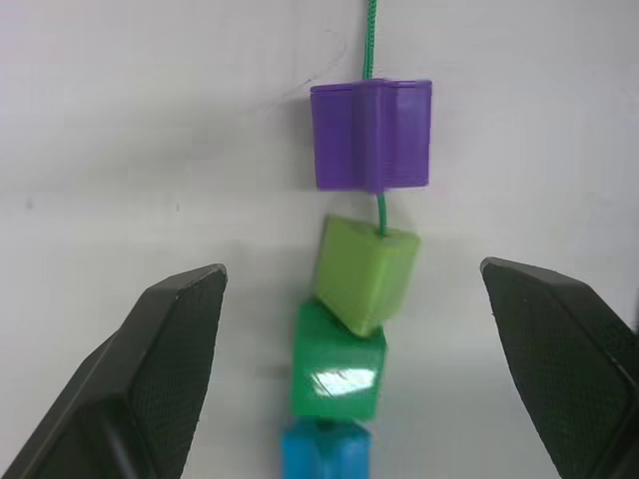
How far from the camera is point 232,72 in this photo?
4.97 inches

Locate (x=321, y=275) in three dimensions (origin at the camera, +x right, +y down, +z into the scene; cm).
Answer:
(0.1, 1.2, 13.1)

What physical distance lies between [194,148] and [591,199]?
13.6cm

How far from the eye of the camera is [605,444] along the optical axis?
6.2cm

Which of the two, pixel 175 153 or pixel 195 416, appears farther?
pixel 175 153

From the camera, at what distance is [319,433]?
0.14 meters

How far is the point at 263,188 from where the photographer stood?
135 millimetres

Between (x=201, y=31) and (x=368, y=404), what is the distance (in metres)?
0.13

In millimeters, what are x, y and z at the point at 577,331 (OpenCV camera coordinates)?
(44, 16, 66)

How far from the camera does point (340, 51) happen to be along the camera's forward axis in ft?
0.40

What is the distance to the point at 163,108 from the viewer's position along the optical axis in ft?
0.42

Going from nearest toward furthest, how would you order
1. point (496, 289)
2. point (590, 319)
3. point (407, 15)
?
point (590, 319), point (496, 289), point (407, 15)

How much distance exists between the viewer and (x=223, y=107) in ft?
0.42

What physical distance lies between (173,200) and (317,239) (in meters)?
0.05

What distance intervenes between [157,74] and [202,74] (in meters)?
0.01

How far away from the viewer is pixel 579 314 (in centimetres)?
6.7

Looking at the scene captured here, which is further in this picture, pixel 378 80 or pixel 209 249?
pixel 209 249

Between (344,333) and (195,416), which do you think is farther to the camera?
(344,333)

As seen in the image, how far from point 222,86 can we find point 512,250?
4.44 inches

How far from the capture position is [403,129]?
0.10 metres

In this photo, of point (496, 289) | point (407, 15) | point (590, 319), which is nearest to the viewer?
point (590, 319)

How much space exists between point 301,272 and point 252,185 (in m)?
0.04

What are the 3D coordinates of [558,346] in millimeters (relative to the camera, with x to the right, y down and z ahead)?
(44, 20, 72)
